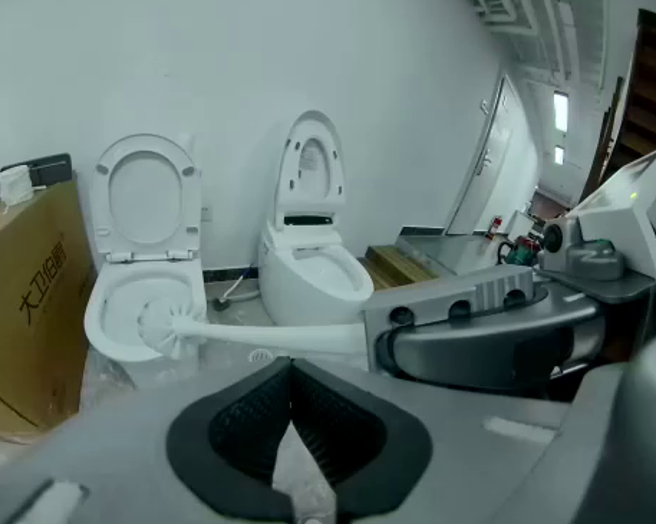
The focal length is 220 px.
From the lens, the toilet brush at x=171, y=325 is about 190 millimetres away.
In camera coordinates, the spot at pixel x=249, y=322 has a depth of 1036 millimetres.
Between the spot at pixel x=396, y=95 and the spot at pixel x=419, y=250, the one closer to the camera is the spot at pixel x=396, y=95.
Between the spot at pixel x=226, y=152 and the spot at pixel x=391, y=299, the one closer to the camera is the spot at pixel x=391, y=299.
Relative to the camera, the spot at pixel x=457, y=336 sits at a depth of 92 millimetres.
